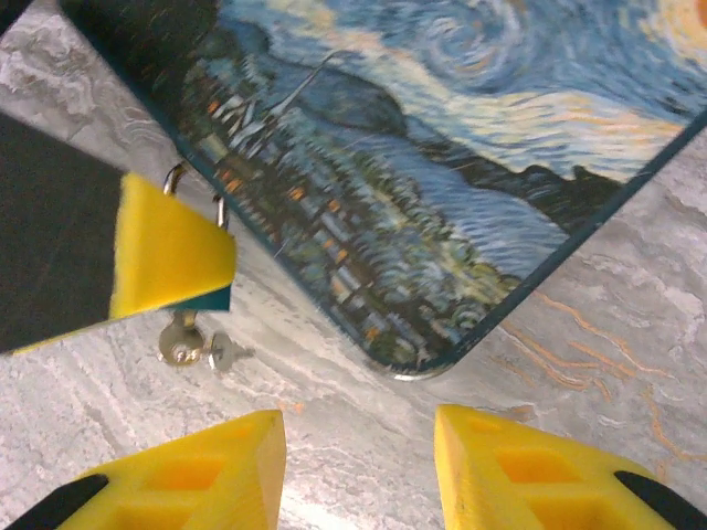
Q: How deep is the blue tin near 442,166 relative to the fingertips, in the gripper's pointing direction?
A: The blue tin near 442,166: 2.8 centimetres.
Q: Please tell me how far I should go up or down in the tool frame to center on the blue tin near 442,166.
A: It's 5.1 centimetres up.
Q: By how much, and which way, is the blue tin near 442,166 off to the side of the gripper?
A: I'd say 1.9 centimetres to the right.
